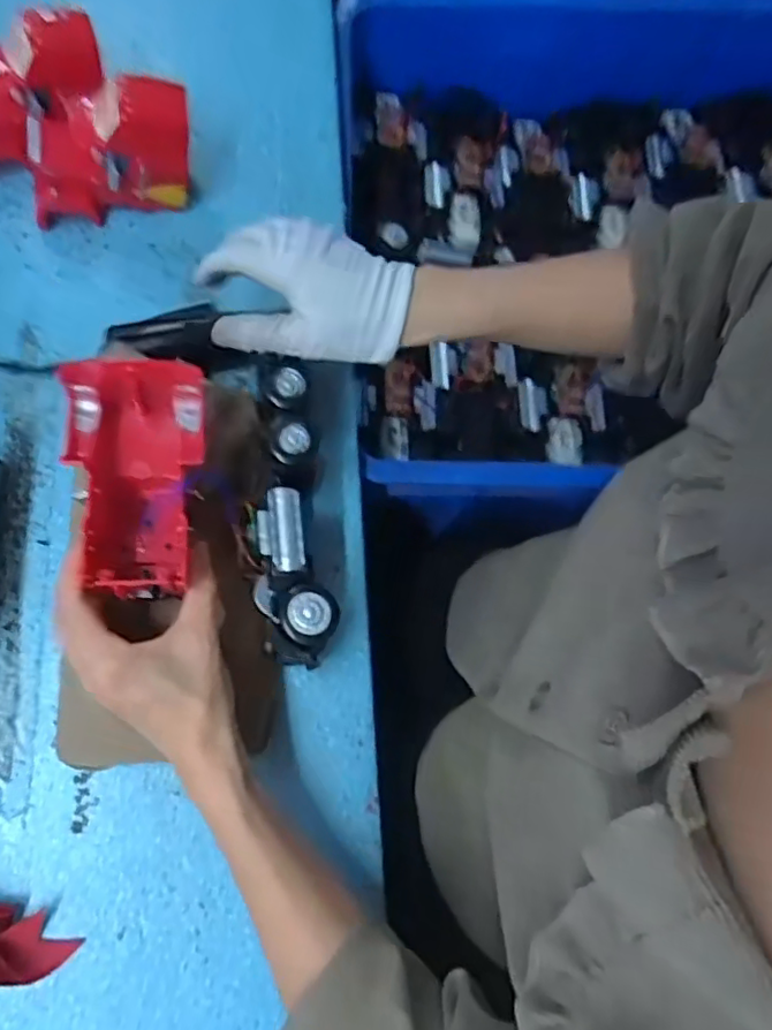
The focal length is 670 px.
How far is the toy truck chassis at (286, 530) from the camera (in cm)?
42.6
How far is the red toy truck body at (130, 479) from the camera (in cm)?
37.0
